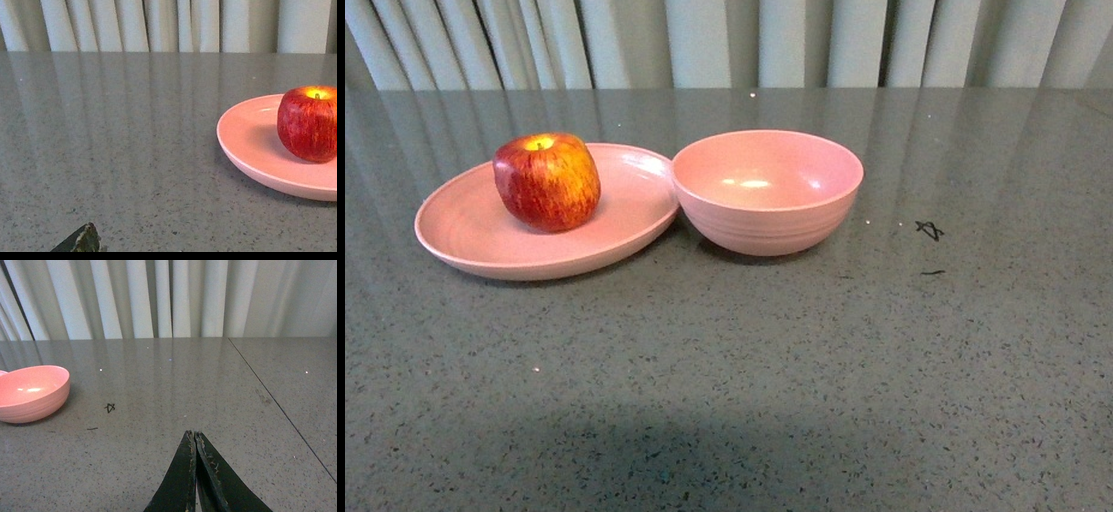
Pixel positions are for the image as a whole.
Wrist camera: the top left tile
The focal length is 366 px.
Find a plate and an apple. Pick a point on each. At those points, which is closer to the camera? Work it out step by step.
Plate: pixel (258, 151), depth ≈ 36.8 cm
Apple: pixel (317, 122), depth ≈ 31.2 cm
Depths: 31.2 < 36.8
Closer: apple
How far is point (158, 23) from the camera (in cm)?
68.7
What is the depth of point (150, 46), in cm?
72.2
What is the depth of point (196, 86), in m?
0.553
